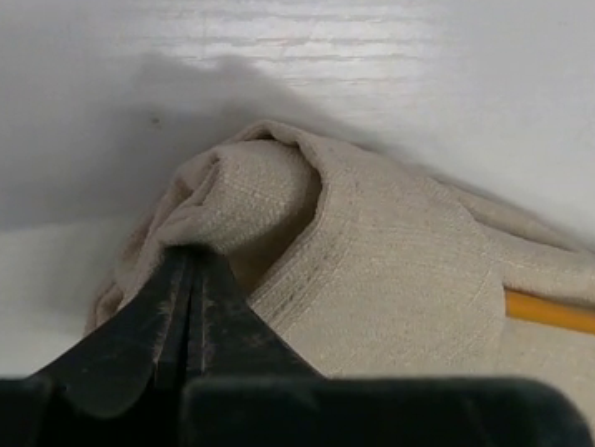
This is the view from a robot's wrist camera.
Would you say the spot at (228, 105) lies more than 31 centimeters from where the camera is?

no

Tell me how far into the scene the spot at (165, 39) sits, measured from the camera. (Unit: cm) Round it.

13 centimeters

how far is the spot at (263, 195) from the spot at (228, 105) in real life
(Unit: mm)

27 millimeters

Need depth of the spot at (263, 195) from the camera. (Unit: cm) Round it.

13 centimeters

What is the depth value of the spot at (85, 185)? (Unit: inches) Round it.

6 inches

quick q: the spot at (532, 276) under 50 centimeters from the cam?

yes

